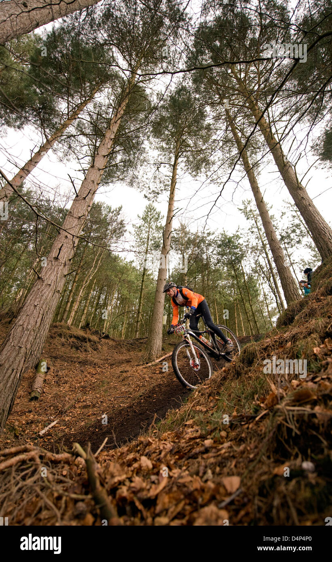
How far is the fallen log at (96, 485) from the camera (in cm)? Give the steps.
Endpoints: (87, 445), (119, 524)
True size ≈ 39.8 cm
Size in pixels = √((119 - 87)² + (524 - 445)²) = 85 px
Focal length ≈ 210 px
Depth = focal length × true size / size in pixels = 210 × 39.8 / 85 = 98.3 cm
